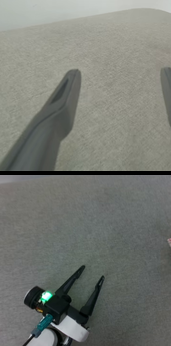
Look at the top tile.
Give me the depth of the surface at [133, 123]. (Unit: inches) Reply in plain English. From the viewpoint of this photo, the surface at [133, 123] is 8.0in away.
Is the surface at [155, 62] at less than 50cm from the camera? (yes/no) yes
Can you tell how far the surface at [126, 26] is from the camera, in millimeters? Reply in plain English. In this image, the depth of the surface at [126, 26] is roughly 410mm.
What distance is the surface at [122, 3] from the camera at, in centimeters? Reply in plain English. The z-distance from the camera to the surface at [122, 3] is 72.5cm.
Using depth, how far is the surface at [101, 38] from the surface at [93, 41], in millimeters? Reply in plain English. Taking depth into account, the surface at [101, 38] and the surface at [93, 41] are 19mm apart.
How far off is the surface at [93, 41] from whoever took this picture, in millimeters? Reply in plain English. The camera sees the surface at [93, 41] at a depth of 341mm.
